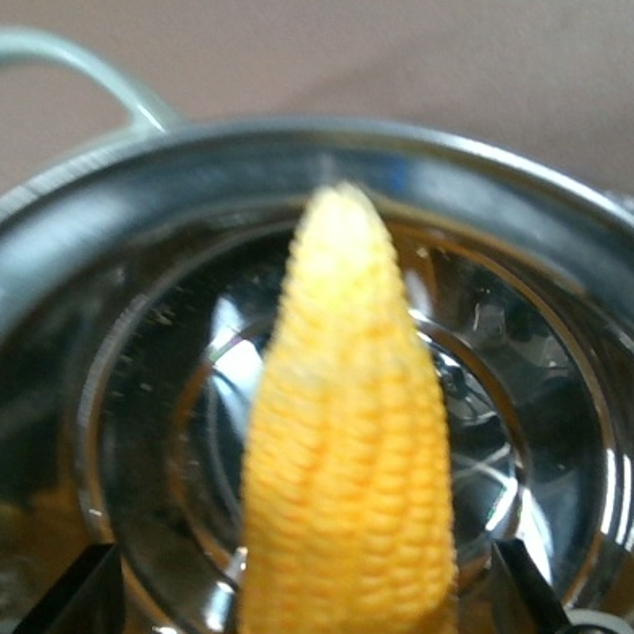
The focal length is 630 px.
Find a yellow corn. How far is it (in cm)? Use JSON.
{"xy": [348, 416], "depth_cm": 12.1}
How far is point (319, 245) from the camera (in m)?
0.117
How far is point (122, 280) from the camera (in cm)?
17.4
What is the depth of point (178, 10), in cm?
23.7
